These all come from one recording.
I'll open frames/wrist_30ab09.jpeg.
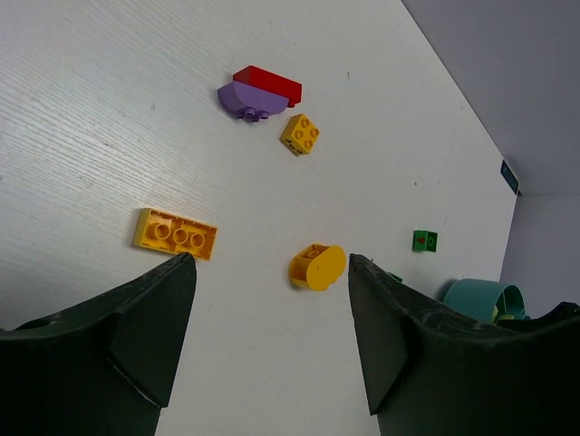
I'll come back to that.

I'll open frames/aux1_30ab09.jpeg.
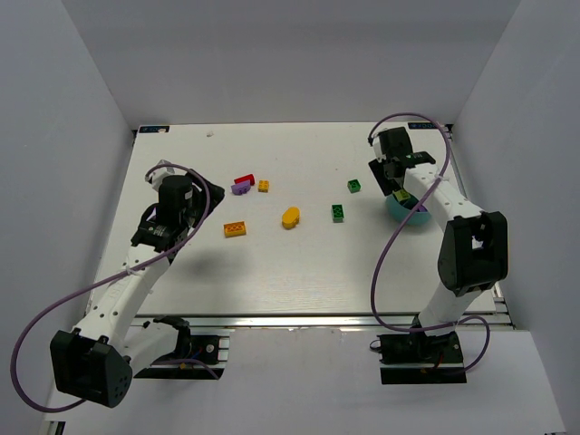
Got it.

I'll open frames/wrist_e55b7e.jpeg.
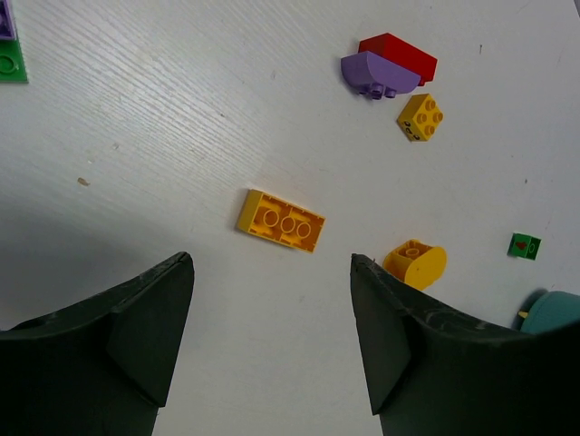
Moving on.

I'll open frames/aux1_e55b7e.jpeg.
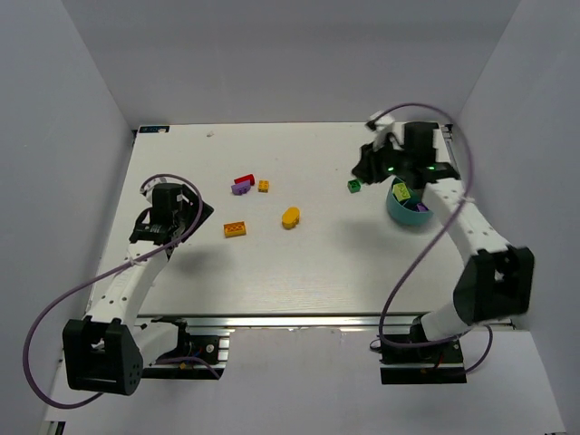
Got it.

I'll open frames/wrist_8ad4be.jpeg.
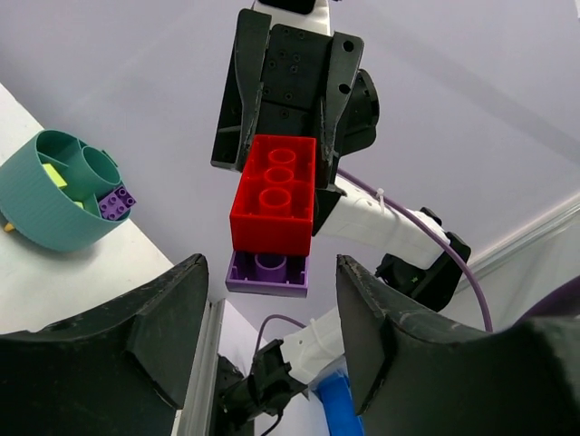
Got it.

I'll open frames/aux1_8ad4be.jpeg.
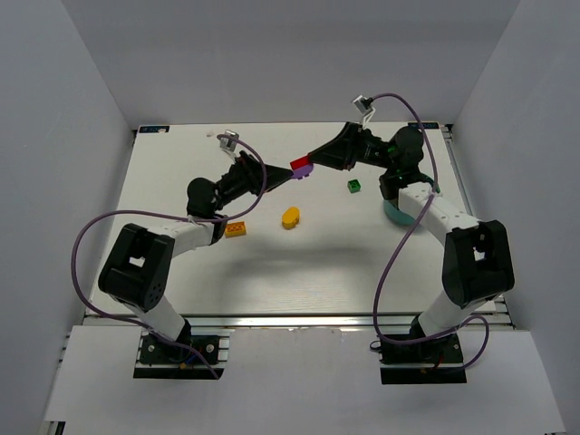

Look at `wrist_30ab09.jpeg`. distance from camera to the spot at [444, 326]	0.074 m
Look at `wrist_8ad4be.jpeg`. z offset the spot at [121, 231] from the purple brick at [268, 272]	0.502 m
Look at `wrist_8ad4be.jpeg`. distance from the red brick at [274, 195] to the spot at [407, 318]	0.079 m
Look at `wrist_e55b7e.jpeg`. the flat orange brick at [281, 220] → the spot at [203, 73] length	0.118 m
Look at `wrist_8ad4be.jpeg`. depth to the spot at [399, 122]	0.706 m
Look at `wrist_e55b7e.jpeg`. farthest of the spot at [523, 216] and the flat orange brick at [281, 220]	the spot at [523, 216]
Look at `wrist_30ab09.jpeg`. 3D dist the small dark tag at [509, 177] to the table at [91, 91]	0.832 m
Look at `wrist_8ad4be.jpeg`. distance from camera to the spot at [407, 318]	0.080 m
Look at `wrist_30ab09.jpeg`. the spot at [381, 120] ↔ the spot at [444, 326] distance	0.465 m
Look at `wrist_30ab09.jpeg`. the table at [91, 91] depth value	0.276 m
